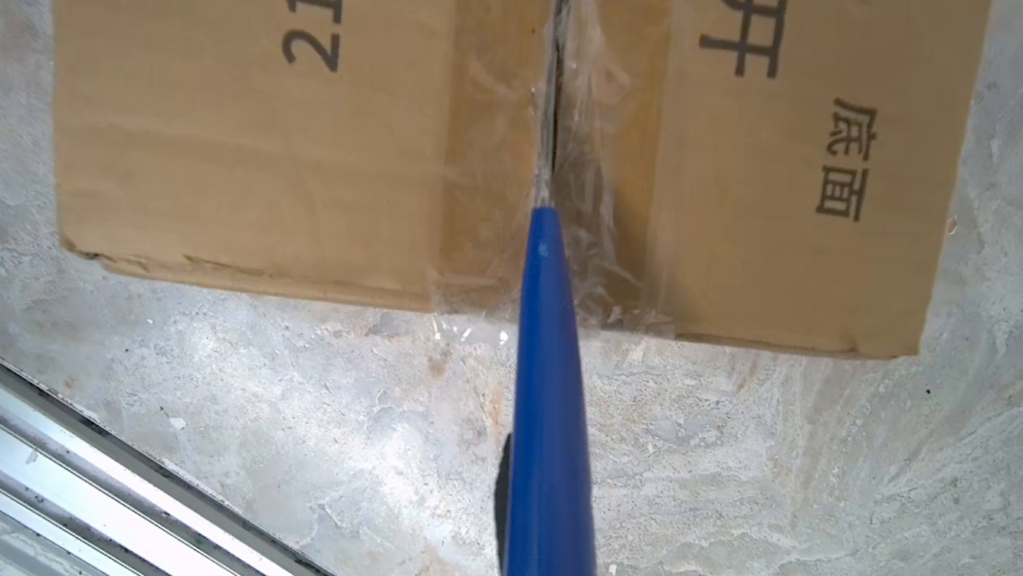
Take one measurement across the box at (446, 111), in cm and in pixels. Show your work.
Actual span ≈ 20.9 cm
Edge pixels: (55, 111), (966, 111)
Span in the image = 966 - 55 = 911 px
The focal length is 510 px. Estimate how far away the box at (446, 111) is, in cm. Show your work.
Depth = focal length * actual span / span in the image = 510 * 20.9 / 911 = 11.7 cm
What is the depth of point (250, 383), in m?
0.297
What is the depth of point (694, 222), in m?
0.125
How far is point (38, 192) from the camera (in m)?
0.270
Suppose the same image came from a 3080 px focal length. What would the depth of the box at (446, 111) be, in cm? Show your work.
Depth = focal length * actual span / span in the image = 3080 * 20.9 / 911 = 70.7 cm
